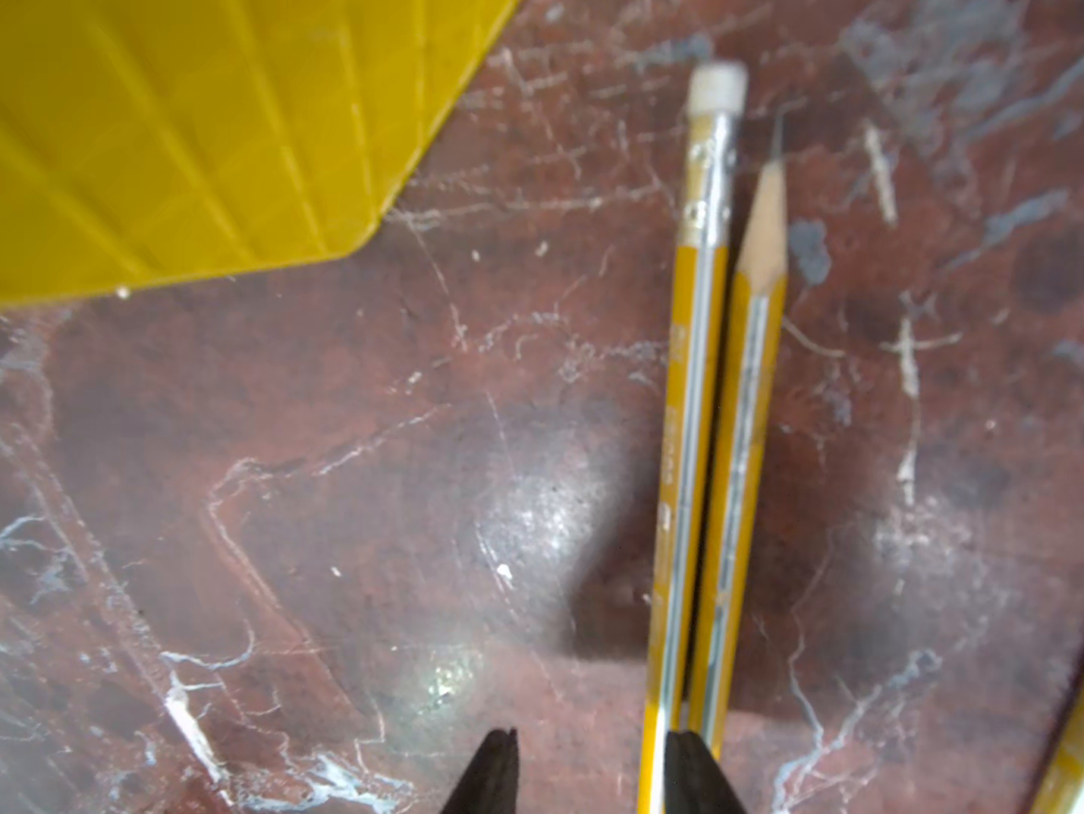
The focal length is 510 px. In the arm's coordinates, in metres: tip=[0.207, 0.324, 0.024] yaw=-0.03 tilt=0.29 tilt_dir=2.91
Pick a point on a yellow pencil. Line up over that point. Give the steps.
Yellow pencil: at (720, 80)
Going straight down, the gripper lands at: (615, 680)
Offset right in the image ≈ 0.012 m
Offset up in the image ≈ 0.099 m
Image right, in the arm's axes = (cos(yaw), sin(yaw)) = (cos(-0.03), sin(-0.03)) = (1.000, -0.030)
Image up, in the arm's axes = (-sin(yaw), cos(yaw)) = (0.030, 1.000)
Move = offset right * image right + offset up * image up = 0.012 * (1.000, -0.030) + 0.099 * (0.030, 1.000) = (0.015, 0.099) m
Goal = tip + move = (0.207, 0.324) + (0.015, 0.099) = (0.222, 0.423) m
Distance to move = sqrt(0.015^2 + 0.099^2) = 0.100 m
Lined up before moving (within 0.02 m)? 0.100 >= 0.02, so no
